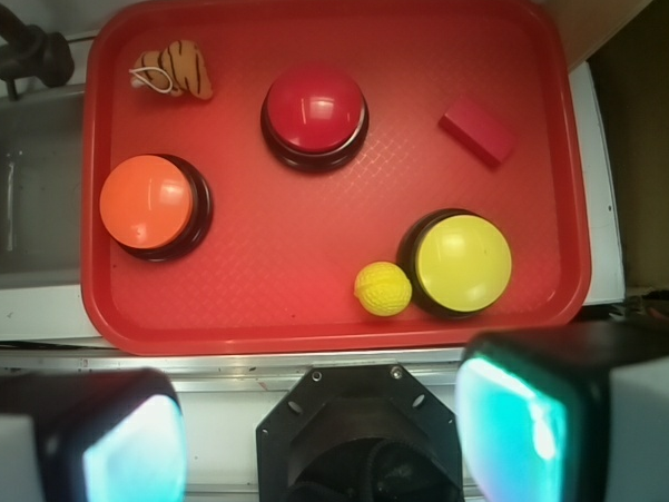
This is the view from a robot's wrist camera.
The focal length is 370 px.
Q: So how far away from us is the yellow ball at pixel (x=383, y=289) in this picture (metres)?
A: 0.286 m.
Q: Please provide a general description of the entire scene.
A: A red tray with rounded corners holds three dome-shaped buttons in red, orange and yellow, together with a yellow dimpled ball, a red block and a small orange object with dark stripes. Part of a grey sink and a dark tap is visible at the left. The dark gripper, with its two glowing blue-green fingertips, appears along the lower edge.
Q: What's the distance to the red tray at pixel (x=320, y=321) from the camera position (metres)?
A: 0.313 m.
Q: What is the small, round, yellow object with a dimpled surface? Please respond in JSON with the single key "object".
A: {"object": "ball"}
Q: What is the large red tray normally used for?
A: It is normally used for holding and carrying items such as food and dishes.
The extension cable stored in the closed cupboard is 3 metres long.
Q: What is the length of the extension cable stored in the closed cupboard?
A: The extension cable is 3 metres long.
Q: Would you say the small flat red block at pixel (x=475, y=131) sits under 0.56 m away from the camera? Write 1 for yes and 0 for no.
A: 1
